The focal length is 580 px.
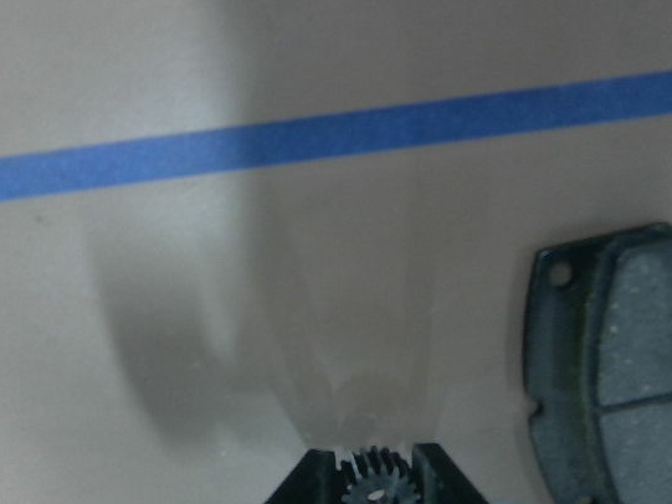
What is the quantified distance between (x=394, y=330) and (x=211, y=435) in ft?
0.191

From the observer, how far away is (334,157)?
0.137 meters

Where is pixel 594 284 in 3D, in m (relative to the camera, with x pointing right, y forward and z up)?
(0.064, 0.144, -0.008)

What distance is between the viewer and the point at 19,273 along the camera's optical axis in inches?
5.52

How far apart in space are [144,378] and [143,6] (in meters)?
0.090

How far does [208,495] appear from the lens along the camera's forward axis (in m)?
0.163

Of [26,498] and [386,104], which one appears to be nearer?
[386,104]

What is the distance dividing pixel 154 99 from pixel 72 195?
3.0 cm

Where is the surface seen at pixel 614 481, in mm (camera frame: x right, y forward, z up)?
(77, 158, -63)

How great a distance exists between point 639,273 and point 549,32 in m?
0.061

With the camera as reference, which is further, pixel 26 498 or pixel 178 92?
pixel 26 498

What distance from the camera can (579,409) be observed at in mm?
154

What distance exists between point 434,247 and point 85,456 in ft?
0.363

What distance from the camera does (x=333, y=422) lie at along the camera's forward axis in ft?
0.520

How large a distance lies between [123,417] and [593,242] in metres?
0.131

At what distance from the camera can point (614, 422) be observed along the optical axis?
15.3 centimetres

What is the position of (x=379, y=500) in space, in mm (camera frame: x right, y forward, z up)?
(11, 139, -61)

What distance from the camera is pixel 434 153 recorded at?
5.45 inches

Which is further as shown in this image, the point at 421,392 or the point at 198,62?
the point at 421,392

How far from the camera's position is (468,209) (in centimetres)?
14.3

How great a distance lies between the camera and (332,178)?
139 millimetres
